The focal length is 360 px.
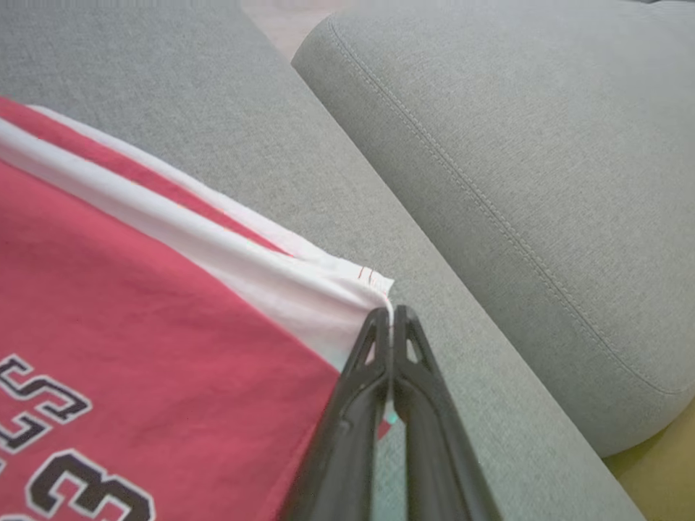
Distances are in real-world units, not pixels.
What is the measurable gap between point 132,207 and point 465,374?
177 millimetres

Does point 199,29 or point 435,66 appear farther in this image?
point 435,66

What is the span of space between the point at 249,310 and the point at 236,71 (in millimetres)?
190

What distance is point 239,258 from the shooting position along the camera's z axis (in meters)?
0.17

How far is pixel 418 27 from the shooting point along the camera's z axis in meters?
0.41

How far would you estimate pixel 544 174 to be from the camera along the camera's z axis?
0.33 meters

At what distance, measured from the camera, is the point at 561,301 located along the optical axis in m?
0.28

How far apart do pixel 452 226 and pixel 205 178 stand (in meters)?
0.22

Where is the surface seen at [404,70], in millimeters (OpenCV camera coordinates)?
(58, -192, 372)

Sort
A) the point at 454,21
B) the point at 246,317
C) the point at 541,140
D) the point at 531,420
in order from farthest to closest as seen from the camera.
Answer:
1. the point at 454,21
2. the point at 541,140
3. the point at 531,420
4. the point at 246,317

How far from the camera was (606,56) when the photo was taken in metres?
0.52

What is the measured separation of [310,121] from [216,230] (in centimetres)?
13.0

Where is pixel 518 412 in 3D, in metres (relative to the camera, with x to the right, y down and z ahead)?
(0.094, 0.083, 0.181)

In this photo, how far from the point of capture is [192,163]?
0.659 feet

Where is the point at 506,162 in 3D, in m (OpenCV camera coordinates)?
(0.149, -0.092, 0.328)

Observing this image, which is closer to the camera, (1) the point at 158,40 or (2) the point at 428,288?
(2) the point at 428,288

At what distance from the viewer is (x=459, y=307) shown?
21.2cm

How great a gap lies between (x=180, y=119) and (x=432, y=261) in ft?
0.56

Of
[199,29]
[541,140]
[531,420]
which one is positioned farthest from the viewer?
[541,140]

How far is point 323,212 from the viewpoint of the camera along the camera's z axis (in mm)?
212

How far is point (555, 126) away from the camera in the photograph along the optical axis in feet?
1.18

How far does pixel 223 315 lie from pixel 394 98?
291mm

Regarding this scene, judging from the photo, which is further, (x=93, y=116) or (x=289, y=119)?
(x=289, y=119)
